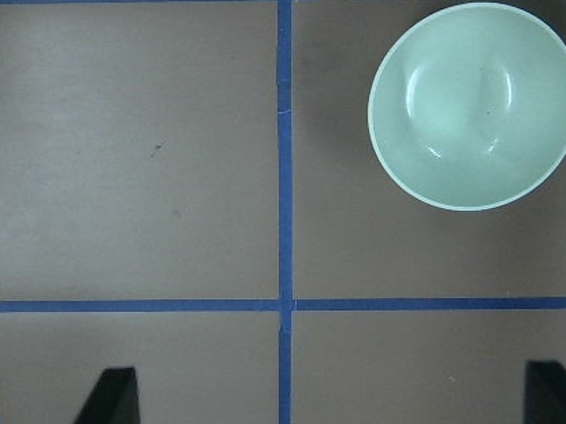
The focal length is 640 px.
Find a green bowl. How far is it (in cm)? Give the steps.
Pixel: (476, 95)
Edge pixels: (474, 3), (474, 209)
Size in the image = 209 − 3 = 206 px
Real size ≈ 13.4 cm
Distance from the camera = focal length × real size / size in the image = 640 × 13.4 / 206 = 41.6 cm
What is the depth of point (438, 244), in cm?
48.8
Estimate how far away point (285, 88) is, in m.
0.459
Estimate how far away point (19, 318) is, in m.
0.506
